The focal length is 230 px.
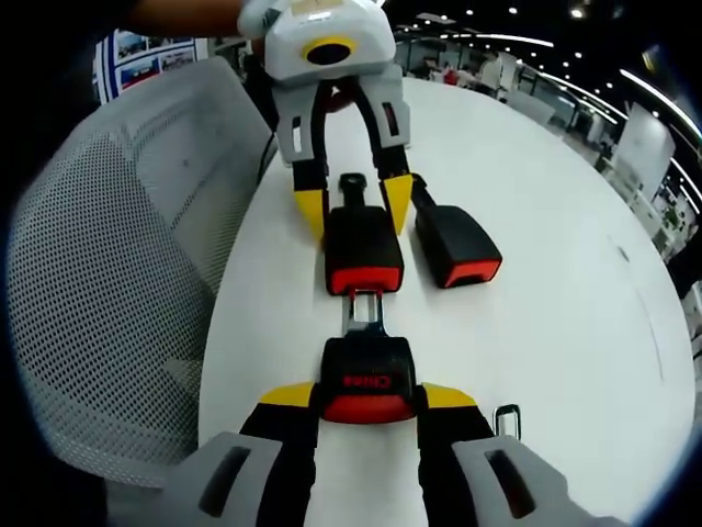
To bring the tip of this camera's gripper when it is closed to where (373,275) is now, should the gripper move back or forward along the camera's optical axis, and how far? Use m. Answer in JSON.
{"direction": "forward", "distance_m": 0.027}

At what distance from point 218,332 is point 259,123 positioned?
325 mm

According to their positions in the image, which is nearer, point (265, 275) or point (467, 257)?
point (467, 257)

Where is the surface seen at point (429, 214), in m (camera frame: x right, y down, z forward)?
(0.060, -0.047, 0.185)

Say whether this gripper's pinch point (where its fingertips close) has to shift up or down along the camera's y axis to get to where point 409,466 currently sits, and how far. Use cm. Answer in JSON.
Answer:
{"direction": "down", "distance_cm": 5.4}

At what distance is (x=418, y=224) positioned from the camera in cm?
19.5

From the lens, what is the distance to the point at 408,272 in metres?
0.181

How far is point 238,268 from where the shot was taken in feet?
0.588

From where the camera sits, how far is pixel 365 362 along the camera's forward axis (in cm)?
11.1

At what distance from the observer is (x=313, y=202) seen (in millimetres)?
168

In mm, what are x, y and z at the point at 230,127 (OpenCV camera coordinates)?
(-176, -199, 242)

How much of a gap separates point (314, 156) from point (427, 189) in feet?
0.497

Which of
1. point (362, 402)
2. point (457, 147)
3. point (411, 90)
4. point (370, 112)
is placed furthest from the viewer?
point (411, 90)

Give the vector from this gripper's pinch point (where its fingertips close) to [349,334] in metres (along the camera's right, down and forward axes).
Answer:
(-0.009, -0.023, 0.014)

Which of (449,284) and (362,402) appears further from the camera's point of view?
(449,284)

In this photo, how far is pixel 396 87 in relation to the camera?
0.127m

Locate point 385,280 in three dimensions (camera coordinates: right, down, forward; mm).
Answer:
(19, 6, 157)

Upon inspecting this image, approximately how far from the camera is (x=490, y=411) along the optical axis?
0.382 feet

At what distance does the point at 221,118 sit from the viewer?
0.220 metres

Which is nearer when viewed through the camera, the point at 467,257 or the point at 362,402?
the point at 362,402

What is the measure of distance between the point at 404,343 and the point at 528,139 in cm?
78.5

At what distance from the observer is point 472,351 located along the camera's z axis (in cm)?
14.3

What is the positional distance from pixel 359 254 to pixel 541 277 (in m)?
0.189

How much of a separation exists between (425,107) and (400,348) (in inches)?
27.01

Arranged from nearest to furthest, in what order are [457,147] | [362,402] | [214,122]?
[362,402], [214,122], [457,147]

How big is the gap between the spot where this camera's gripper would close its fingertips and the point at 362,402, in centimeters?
2.6

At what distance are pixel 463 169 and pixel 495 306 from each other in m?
0.225
